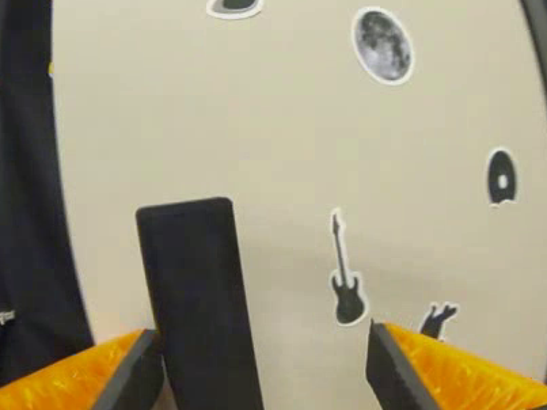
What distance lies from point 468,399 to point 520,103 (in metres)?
0.26

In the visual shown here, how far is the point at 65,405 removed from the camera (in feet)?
0.32

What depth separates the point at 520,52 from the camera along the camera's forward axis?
280mm

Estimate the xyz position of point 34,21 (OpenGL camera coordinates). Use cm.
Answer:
(-57.5, 47.9, -83.8)

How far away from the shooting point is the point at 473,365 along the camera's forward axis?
0.11 m

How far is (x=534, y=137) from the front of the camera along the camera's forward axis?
0.937 ft

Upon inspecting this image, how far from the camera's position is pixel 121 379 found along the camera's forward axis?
11.5cm

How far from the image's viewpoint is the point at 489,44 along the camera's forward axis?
260 mm

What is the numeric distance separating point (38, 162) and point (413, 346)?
2.967 feet

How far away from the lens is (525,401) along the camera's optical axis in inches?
3.48

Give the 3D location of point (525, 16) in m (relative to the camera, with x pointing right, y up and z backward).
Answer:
(0.214, 0.166, -0.286)

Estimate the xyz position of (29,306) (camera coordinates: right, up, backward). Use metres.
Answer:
(-0.539, -0.280, -0.851)

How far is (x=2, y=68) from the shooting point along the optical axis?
85.3cm

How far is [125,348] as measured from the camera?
136mm

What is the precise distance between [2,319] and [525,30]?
1.07 metres
